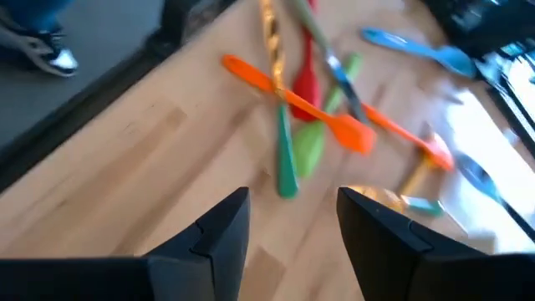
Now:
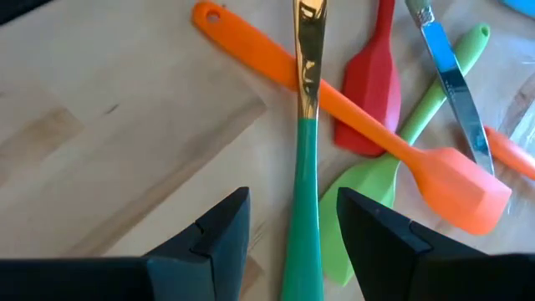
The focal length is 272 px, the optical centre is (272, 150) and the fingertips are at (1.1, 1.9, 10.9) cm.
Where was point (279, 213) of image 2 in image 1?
[273, 147]
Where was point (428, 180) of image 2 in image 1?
[337, 129]
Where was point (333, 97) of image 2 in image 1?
[290, 94]
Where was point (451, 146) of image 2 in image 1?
[347, 113]
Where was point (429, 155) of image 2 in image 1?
[336, 118]
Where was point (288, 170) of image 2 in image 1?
[274, 130]
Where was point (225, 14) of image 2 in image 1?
[236, 60]
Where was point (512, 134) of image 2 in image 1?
[377, 106]
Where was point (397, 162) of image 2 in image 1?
[322, 123]
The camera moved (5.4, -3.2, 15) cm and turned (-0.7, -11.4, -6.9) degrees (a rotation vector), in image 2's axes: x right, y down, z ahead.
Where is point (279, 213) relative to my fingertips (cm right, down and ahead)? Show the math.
Same point in image 1: (273, 147)
Lens distortion: small
With the camera's turn undone = (273, 147) rotated by (0.7, 11.4, 6.9) degrees = (328, 147)
Shift in y = 147 − 213 = -66 px
Pixels from centre = 147 − 150 = -3 px
Depth = (focal length × move down − pixels from centre × move ahead) / shift = (272 × (-3.2) − (-3) × 15) / (-66) = (-870.4 − (-45)) / (-66) = -825.4 / (-66) = 12.5 cm
Right of the camera = (x − centre x) × depth / focal length = (279 − 272) × 12.5 / 272 = 0.3 cm
Down from the camera = (y − centre y) × depth / focal length = (213 − 150) × 12.5 / 272 = 2.9 cm
From the fingertips = (right, down, depth) − fingertips = (0.3, 2.9, 12.5) − (1.1, 1.9, 10.9) = (-0.8, 1.0, 1.6) cm
Between the fingers? maybe
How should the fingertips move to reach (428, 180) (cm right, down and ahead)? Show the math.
Same point in image 1: (337, 129)
Lens distortion: small
With the camera's turn undone = (337, 129) rotated by (0.7, 11.4, 6.9) degrees = (400, 136)
Shift in y = 136 − 180 = -44 px
Pixels from centre = 136 − 150 = -14 px
Depth = (focal length × move down − pixels from centre × move ahead) / shift = (272 × (-3.2) − (-14) × 15) / (-44) = (-870.4 − (-210)) / (-44) = -660.4 / (-44) = 15.0 cm
Right of the camera = (x − centre x) × depth / focal length = (428 − 272) × 15.0 / 272 = 8.6 cm
Down from the camera = (y − centre y) × depth / focal length = (180 − 150) × 15.0 / 272 = 1.7 cm
From the fingertips = (right, down, depth) − fingertips = (8.6, 1.7, 15.0) − (1.1, 1.9, 10.9) = (7.5, -0.2, 4.1) cm
Between the fingers? no
